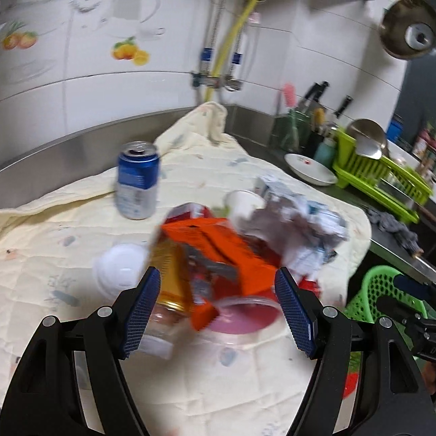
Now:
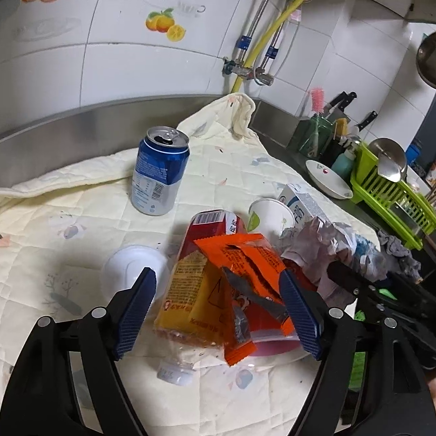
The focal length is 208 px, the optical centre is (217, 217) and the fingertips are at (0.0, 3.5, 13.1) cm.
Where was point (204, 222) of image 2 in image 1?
[175, 215]
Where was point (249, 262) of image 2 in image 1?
[206, 236]
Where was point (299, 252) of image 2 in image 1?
[262, 229]
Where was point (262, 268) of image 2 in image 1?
[217, 240]
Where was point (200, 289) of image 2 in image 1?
[169, 266]
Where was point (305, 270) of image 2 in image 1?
[270, 245]
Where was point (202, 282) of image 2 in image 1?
[170, 260]
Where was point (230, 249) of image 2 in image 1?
[189, 229]
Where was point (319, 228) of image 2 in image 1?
[273, 202]
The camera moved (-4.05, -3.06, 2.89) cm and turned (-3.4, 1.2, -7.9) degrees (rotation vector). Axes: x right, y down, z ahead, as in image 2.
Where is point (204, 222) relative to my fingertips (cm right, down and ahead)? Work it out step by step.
In image 1: (175, 215)
Lens distortion: small
Without the rotation = (175, 215) rotated by (3.4, -1.2, 7.9) degrees = (172, 197)
Shift in x = 172 − 204 = -32 px
Pixels from centre = 172 − 217 = -45 px
Depth = (focal length × move right − pixels from centre × move ahead) ÷ shift = (208 × (-4.05) − (-45) × 2.89) ÷ (-32) = (-842.4 − (-130.05)) ÷ (-32) = -712.35 ÷ (-32) = 22.3 cm
Right of the camera = (x − centre x) × depth ÷ focal length = (204 − 217) × 22.3 ÷ 208 = -1.4 cm
Down from the camera = (y − centre y) × depth ÷ focal length = (222 − 217) × 22.3 ÷ 208 = 0.5 cm
From the fingertips = (right, down, depth) − fingertips = (-1.4, 0.5, 22.3) − (0.0, 3.5, 13.1) = (-1.4, -3.0, 9.2) cm
Would the fingertips close on that exact spot? no
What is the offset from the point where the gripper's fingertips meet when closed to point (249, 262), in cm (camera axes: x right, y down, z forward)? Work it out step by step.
In image 1: (206, 236)
Lens distortion: small
Without the rotation = (206, 236) rotated by (3.4, -1.2, 7.9) degrees = (200, 222)
Shift in x = 200 − 249 = -49 px
Pixels from centre = 200 − 217 = -17 px
Depth = (focal length × move right − pixels from centre × move ahead) ÷ shift = (208 × (-4.05) − (-17) × 2.89) ÷ (-49) = (-842.4 − (-49.13)) ÷ (-49) = -793.27 ÷ (-49) = 16.2 cm
Right of the camera = (x − centre x) × depth ÷ focal length = (249 − 217) × 16.2 ÷ 208 = 2.5 cm
Down from the camera = (y − centre y) × depth ÷ focal length = (262 − 217) × 16.2 ÷ 208 = 3.5 cm
From the fingertips = (right, down, depth) − fingertips = (2.5, 3.5, 16.2) − (0.0, 3.5, 13.1) = (2.5, 0.0, 3.1) cm
Would the fingertips close on that exact spot? no
